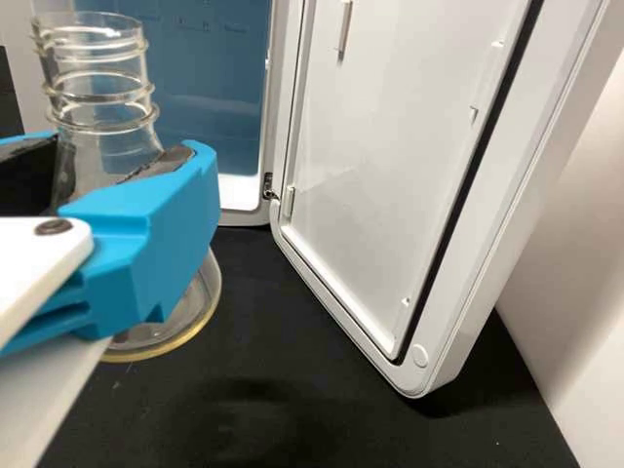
What's the depth to the surface at [247, 445]? [millimetres] Reply in plain English. -> It's about 287 mm away.
What's the depth to the surface at [380, 350]? [millimetres] Reply in plain English. -> It's about 341 mm away.
What's the depth to the surface at [318, 113]? [millimetres] Reply in plain English. -> It's about 379 mm away.
What's the depth to the surface at [450, 364]? [millimetres] Reply in plain English. -> It's about 296 mm away.
What's the depth to the surface at [219, 100]? [millimetres] Reply in plain English. -> It's about 639 mm away.
What's the depth to the surface at [525, 258]? [millimetres] Reply in plain English. -> It's about 404 mm away.
Estimate how far from the lens the surface at [158, 25] is. [millimetres] Reply in plain English. -> The surface at [158, 25] sits about 574 mm away.
How far from the surface at [525, 258] is the surface at [380, 350]? [millimetres] Reply in plain English. -> I get 174 mm.
